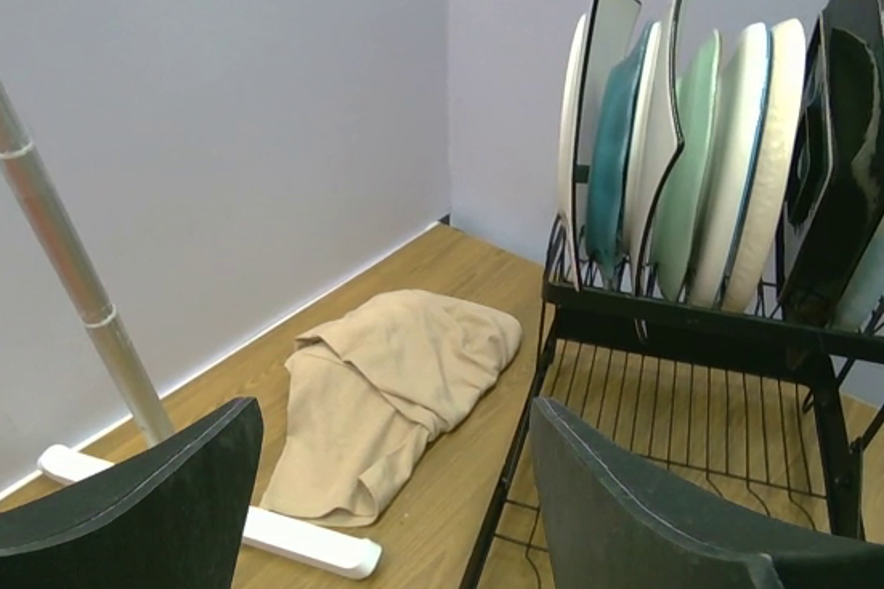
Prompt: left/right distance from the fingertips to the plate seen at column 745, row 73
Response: Roughly 8.0 in right for the plate seen at column 745, row 73.

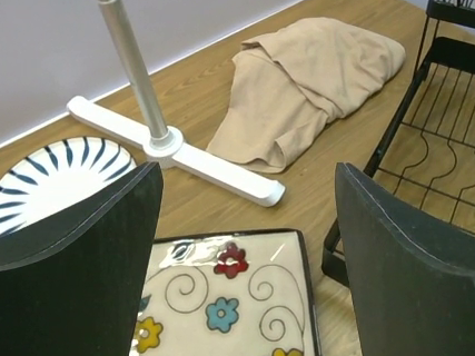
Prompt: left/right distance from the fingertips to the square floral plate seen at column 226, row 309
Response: Roughly 1.4 in left for the square floral plate seen at column 226, row 309.

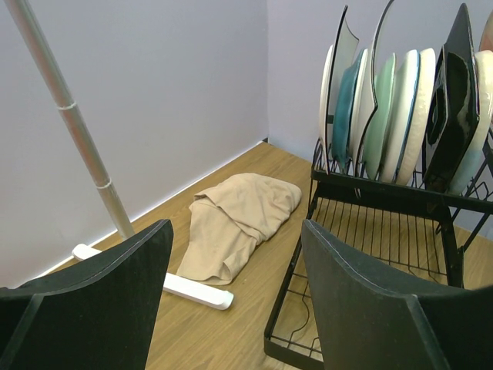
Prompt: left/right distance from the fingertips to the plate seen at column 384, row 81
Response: Roughly 7.3 in right for the plate seen at column 384, row 81.

